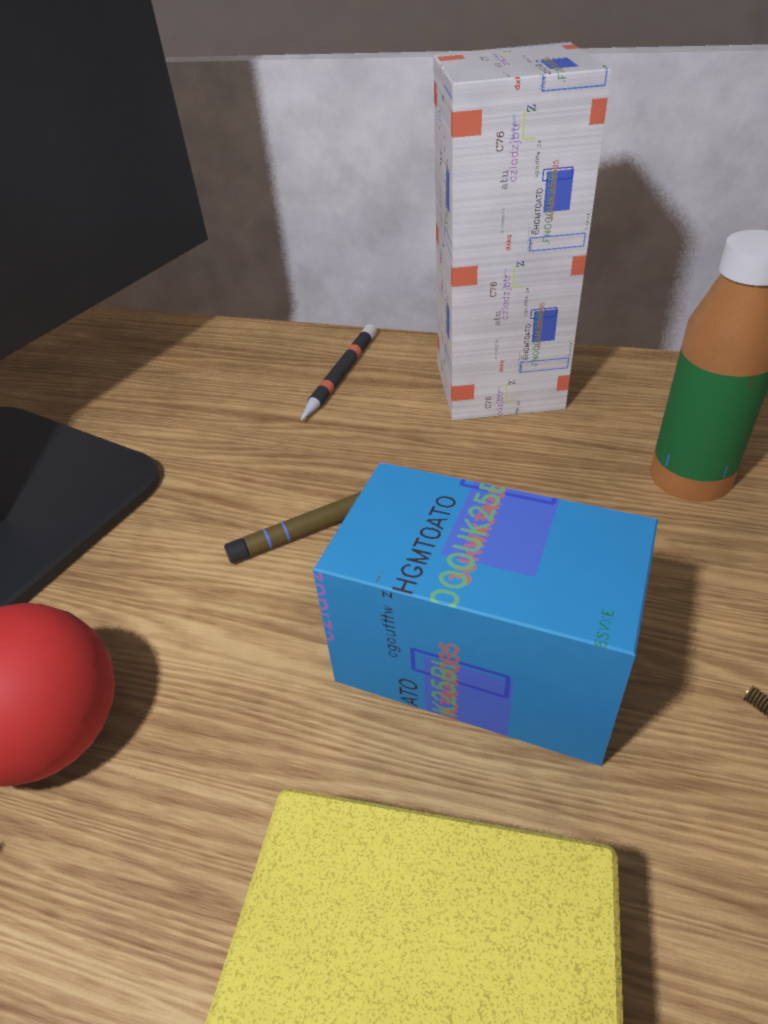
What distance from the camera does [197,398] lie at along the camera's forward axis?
497 mm

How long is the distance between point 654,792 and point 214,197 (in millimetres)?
633

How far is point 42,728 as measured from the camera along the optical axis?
25.7cm

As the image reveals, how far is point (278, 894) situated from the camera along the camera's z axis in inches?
8.45

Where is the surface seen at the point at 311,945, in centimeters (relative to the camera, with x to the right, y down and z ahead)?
(-2.1, 12.7, 20.4)

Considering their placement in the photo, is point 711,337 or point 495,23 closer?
point 711,337

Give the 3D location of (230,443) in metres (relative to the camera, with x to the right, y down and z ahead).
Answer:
(-0.101, -0.045, 0.455)

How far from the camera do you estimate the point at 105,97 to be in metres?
0.40

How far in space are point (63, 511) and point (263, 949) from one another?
10.98 inches

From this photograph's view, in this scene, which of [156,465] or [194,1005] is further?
[156,465]

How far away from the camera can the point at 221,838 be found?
10.57 inches

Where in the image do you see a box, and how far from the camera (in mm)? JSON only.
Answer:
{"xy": [513, 220], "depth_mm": 371}

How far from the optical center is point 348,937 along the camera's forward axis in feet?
0.67

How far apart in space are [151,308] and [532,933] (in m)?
0.74

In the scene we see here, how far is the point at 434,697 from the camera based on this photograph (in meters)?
0.29

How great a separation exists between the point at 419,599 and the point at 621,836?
0.12 metres

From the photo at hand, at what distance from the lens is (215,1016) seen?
7.59 inches

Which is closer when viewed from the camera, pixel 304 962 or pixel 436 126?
pixel 304 962
